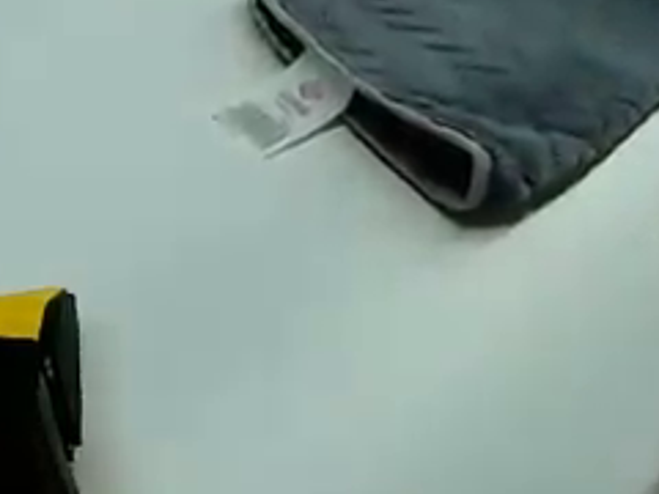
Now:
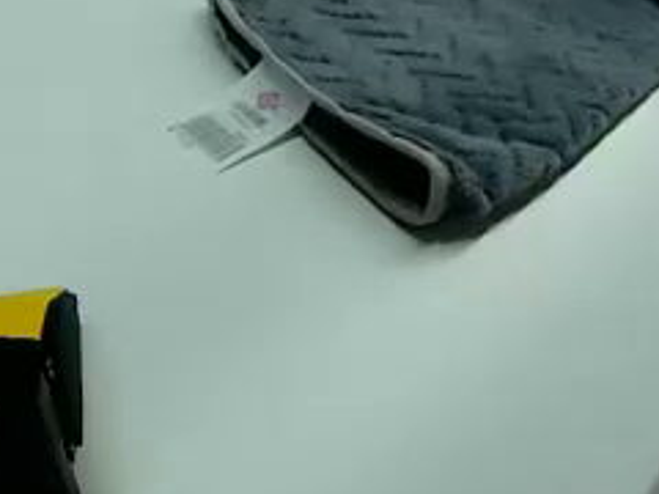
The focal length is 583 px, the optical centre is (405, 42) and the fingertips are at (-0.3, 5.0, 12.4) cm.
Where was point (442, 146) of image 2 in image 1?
[483, 135]
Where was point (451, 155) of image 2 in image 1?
[492, 143]
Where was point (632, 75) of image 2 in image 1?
out of view
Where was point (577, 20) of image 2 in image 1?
[607, 18]
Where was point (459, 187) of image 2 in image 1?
[500, 174]
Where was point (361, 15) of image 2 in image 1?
[398, 9]
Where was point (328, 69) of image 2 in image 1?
[370, 61]
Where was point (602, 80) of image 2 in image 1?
[631, 76]
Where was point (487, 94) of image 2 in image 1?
[522, 87]
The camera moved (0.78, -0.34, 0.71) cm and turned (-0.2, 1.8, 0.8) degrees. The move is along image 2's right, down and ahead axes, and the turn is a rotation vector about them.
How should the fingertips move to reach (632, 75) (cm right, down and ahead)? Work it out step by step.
Same point in image 1: out of view, so can't triangulate
Depth ≈ 29.5 cm
Right of the camera ≈ 12.2 cm
Down from the camera ≈ 1.7 cm
Offset = (right, down, depth) - fingertips = (12.2, 1.7, 29.5) - (-0.3, 5.0, 12.4) = (12.5, -3.3, 17.1) cm
Between the fingers? no
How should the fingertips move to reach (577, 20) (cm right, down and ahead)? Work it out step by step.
Same point in image 1: (607, 18)
Lens distortion: small
Without the rotation = (607, 18) rotated by (0.2, -1.8, -0.8) degrees = (586, 14)
Shift in x = 586 - 577 = 9 px, too small to triangulate
Depth ≈ 34.3 cm
Right of the camera ≈ 10.5 cm
Down from the camera ≈ -1.4 cm
Offset = (right, down, depth) - fingertips = (10.5, -1.4, 34.3) - (-0.3, 5.0, 12.4) = (10.8, -6.4, 21.9) cm
Between the fingers? no
